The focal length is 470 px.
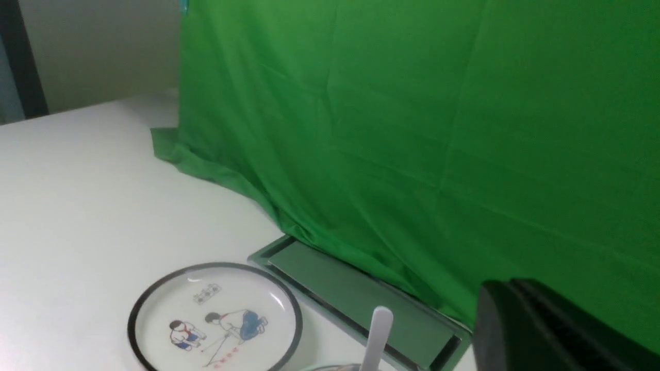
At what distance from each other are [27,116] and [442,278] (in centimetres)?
136.6

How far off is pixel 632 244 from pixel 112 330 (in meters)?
0.56

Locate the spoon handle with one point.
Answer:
(379, 329)

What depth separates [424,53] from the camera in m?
0.54

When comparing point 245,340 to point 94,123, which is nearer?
point 245,340

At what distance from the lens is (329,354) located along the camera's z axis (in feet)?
1.80

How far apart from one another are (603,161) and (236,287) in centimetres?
44.2

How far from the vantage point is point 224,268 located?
2.011 ft

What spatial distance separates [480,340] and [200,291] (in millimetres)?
528

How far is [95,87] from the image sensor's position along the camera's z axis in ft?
5.25

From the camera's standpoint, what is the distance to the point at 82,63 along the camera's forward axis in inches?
61.49

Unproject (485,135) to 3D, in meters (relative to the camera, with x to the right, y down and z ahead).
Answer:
(0.164, -0.066, 0.528)

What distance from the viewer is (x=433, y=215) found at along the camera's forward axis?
23.74 inches

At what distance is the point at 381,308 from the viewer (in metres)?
0.42

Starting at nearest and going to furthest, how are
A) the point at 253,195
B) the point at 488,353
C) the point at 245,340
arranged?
the point at 488,353, the point at 245,340, the point at 253,195

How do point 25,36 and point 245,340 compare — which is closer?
point 245,340

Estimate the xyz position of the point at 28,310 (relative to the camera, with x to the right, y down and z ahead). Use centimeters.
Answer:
(-34.7, 13.0, 52.3)

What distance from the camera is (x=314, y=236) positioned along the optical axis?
71.1 cm
